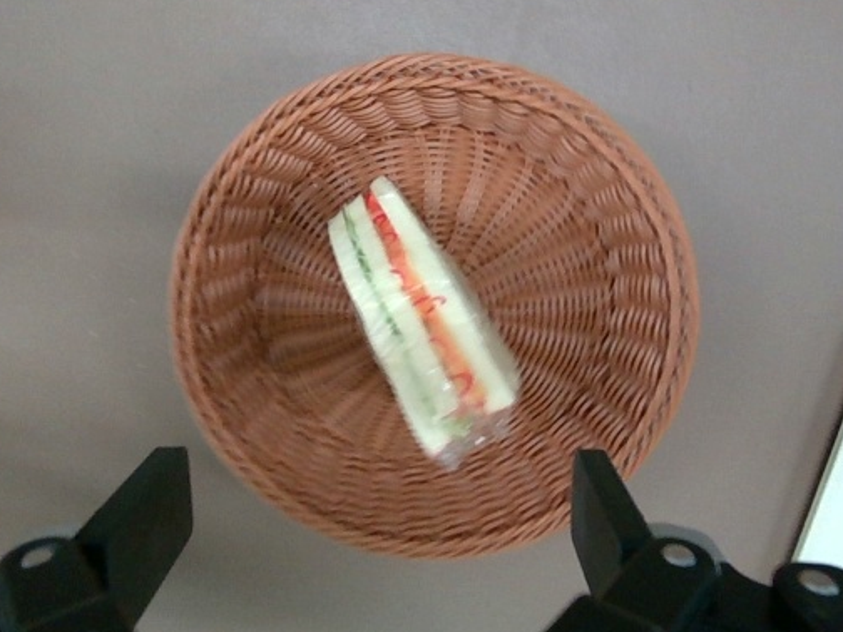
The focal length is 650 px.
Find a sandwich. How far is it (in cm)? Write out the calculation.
Position in the image: (422, 318)
Endpoints: (373, 349), (470, 289)
Size in the image = sqrt((470 - 373)^2 + (349 - 289)^2) = 114 px
Physical size ≈ 5.7 cm
Distance from the camera = focal length * physical size / size in the image = 650 * 5.7 / 114 = 32.5 cm
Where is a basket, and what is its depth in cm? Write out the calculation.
Position in the image: (597, 261)
Endpoints: (254, 485), (614, 126)
Size in the image = sqrt((614 - 254)^2 + (485 - 126)^2) = 508 px
Physical size ≈ 28.9 cm
Distance from the camera = focal length * physical size / size in the image = 650 * 28.9 / 508 = 37.0 cm
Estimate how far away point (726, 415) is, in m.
0.43
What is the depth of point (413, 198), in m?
0.39
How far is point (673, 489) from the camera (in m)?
0.44
